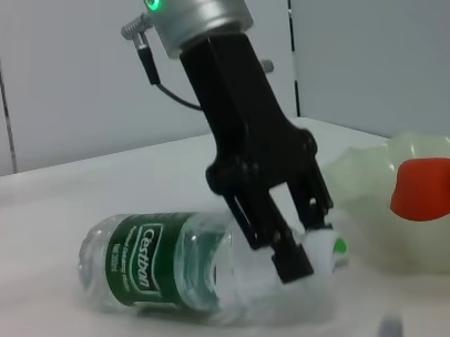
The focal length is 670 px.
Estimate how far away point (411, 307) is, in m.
0.42
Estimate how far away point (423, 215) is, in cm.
47.8
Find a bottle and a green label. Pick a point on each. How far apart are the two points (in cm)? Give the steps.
Bottle: at (169, 262), depth: about 40.5 cm
Green label: at (143, 242), depth: about 41.9 cm
Difference across the image: about 2.0 cm
Depth difference = 41.9 - 40.5 = 1.4 cm
Total distance = sqrt(difference across the image^2 + depth difference^2) = sqrt(2.0^2 + 1.4^2) = 2.4 cm
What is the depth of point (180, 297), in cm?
40.1
